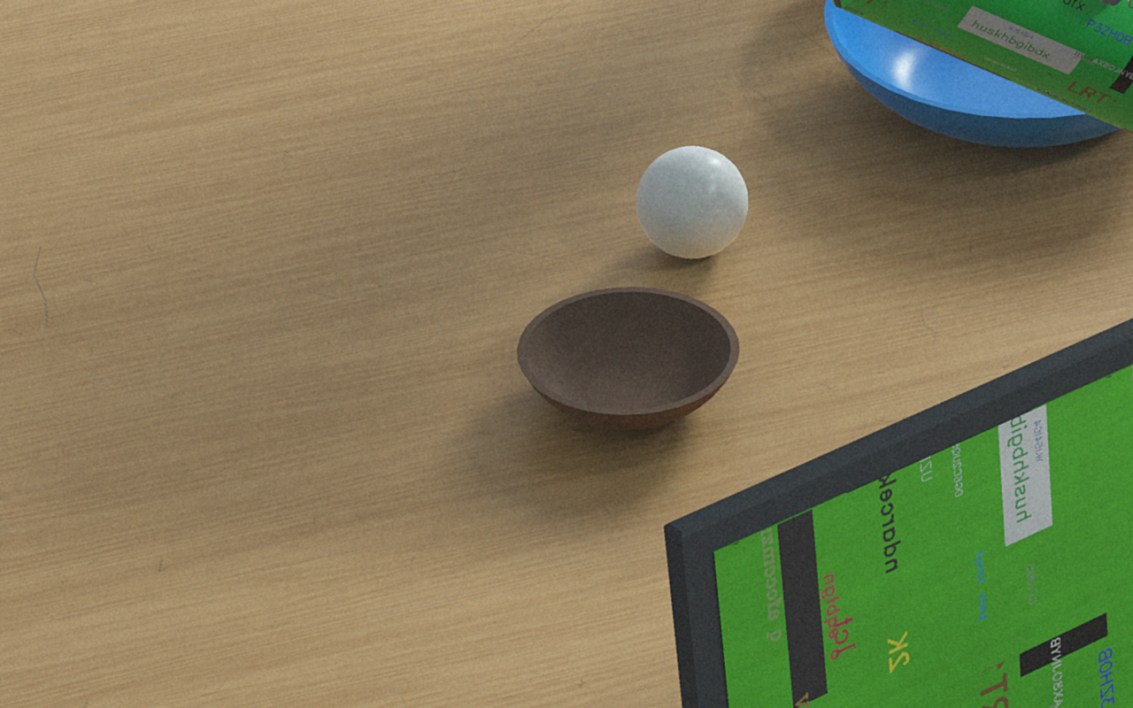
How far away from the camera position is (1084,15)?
1.303 meters

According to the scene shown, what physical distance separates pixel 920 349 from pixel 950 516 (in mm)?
377

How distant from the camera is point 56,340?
1596 millimetres

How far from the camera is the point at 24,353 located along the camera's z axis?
1590 millimetres

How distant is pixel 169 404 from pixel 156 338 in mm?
40

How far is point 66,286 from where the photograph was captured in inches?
63.92

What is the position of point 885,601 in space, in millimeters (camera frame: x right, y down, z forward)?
(84, 65, 1201)

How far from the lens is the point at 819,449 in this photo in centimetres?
153.1

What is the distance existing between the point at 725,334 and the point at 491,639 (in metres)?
0.161

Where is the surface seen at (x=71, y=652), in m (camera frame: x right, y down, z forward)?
(-0.158, 0.095, 1.453)

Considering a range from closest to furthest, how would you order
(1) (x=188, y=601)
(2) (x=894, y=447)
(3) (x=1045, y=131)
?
(2) (x=894, y=447)
(1) (x=188, y=601)
(3) (x=1045, y=131)

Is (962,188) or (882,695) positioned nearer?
(882,695)

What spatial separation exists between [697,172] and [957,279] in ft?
0.326

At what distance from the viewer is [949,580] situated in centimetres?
121.2

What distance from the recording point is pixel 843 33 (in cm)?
170.1

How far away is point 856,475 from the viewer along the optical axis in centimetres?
117.9

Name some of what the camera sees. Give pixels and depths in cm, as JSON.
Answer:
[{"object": "bowl", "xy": [628, 356], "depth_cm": 157.2}]

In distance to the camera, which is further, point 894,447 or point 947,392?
point 947,392
